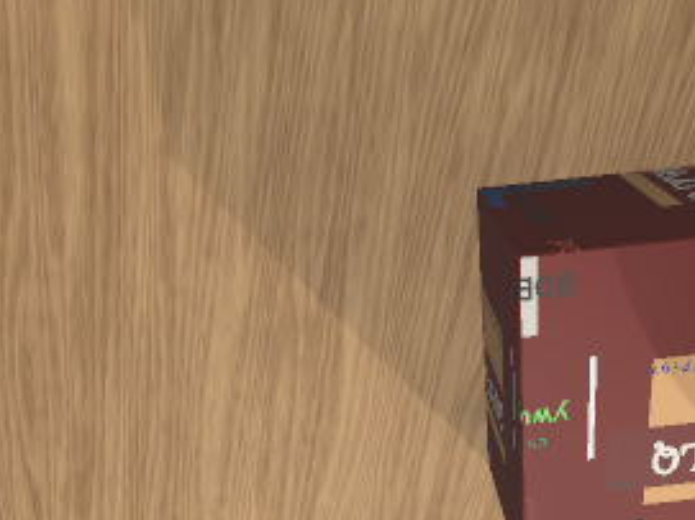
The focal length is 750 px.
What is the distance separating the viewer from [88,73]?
12.61 inches

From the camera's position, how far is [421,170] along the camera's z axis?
1.095 ft

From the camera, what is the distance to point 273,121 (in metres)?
0.327

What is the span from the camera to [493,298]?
0.316 metres

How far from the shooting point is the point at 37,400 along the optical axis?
37.4 centimetres

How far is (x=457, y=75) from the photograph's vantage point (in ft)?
1.050
